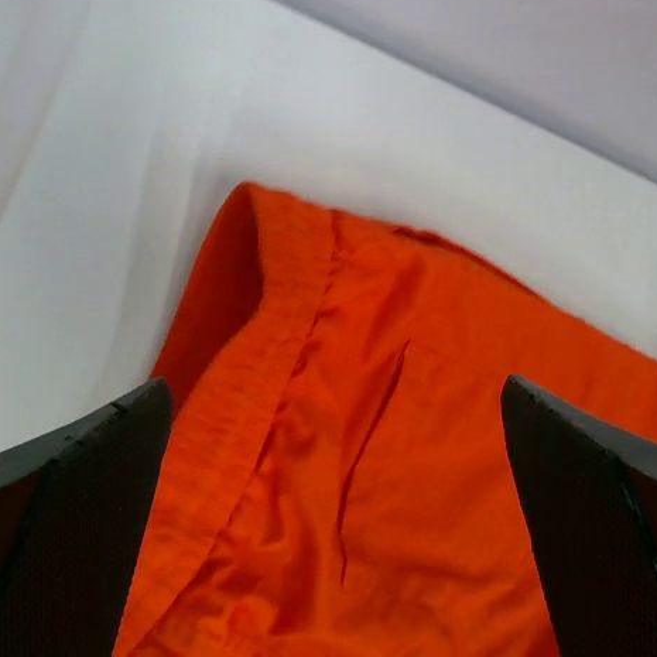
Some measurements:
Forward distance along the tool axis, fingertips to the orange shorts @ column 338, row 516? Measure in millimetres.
Estimated 23 millimetres.
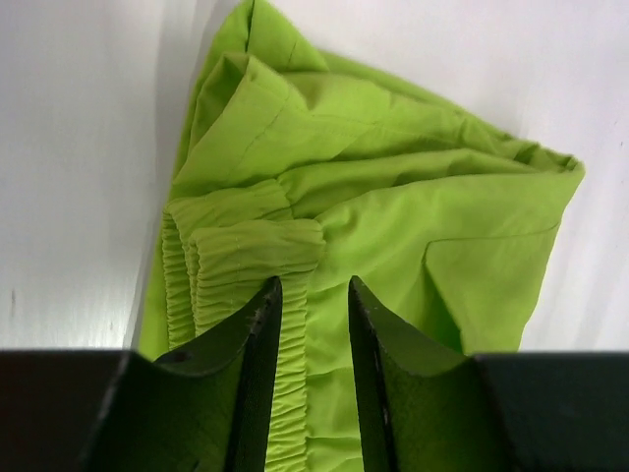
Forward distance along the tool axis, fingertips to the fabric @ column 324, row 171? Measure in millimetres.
Estimated 50 millimetres.
